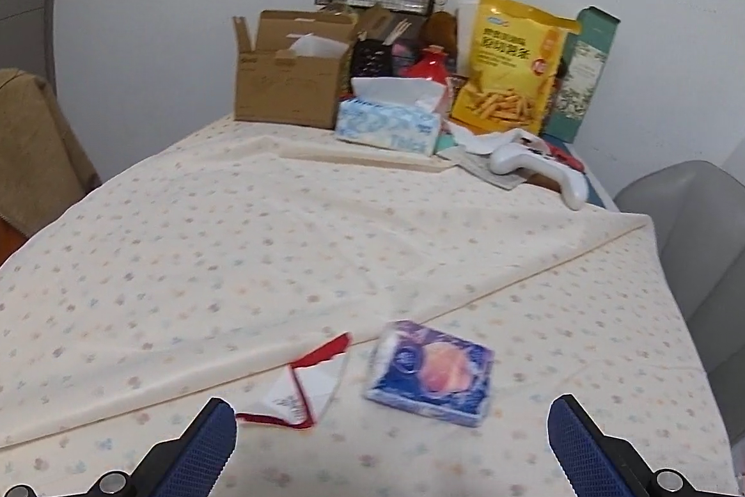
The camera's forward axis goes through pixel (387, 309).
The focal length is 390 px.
[request] Give the torn red-and-white wrapper's coordinates in the camera frame, in millimeters, with axes x right, y down, z forward.
[reply] -55, 65, 219
[request] Give the 3D coordinates of the white game controller relative to the camera origin, in millimeters, with the axis convention x right, y down, z forward.
[reply] 178, -195, 531
[request] Roughly where is the blue tissue pack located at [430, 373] relative to the camera, in millimeters? Use x right, y down, z forward for the axes and give x, y, z.
[reply] 24, 49, 233
